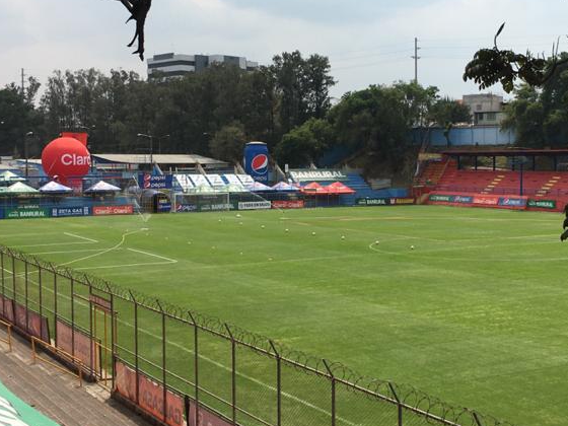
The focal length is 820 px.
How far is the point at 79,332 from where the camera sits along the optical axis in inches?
764

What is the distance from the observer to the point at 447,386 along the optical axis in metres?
17.4

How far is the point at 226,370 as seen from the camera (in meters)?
19.0

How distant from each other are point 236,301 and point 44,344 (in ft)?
26.5

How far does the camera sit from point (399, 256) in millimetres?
39876

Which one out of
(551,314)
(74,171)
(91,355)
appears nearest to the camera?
(91,355)

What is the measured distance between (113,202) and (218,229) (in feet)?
63.9

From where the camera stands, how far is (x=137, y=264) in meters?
38.2

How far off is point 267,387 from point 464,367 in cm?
472

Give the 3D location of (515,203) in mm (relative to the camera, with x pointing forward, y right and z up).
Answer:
(74615, 21235, 877)

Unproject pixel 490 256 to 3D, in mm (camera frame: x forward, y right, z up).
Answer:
(39520, 10005, -2093)

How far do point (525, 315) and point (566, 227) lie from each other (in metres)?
19.0

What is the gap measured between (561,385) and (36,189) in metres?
57.7

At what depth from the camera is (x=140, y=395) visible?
1624 cm

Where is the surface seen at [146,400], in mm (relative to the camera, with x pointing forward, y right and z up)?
(15980, -2646, -3611)

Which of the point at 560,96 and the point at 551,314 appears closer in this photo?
the point at 560,96

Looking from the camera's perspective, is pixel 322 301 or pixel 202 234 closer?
pixel 322 301

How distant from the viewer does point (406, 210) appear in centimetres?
7456

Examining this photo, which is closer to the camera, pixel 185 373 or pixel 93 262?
pixel 185 373

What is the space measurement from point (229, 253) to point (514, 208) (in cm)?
3968

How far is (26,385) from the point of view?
18.0m

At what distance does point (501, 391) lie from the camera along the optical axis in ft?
56.0

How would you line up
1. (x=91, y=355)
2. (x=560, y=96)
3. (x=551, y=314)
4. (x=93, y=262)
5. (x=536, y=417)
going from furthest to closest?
(x=93, y=262) → (x=551, y=314) → (x=91, y=355) → (x=536, y=417) → (x=560, y=96)
